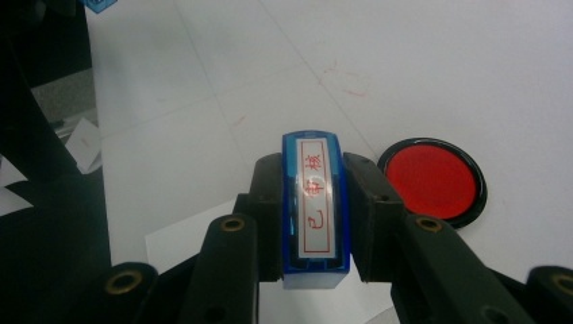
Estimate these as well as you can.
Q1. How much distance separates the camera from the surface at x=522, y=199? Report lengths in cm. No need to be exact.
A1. 19

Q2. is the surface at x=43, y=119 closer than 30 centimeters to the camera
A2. no

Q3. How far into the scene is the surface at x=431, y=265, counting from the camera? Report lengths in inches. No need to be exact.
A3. 2

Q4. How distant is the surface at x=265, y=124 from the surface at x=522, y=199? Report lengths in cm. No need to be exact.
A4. 19

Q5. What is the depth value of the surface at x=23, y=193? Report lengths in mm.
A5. 297

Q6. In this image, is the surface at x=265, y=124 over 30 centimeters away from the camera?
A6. no

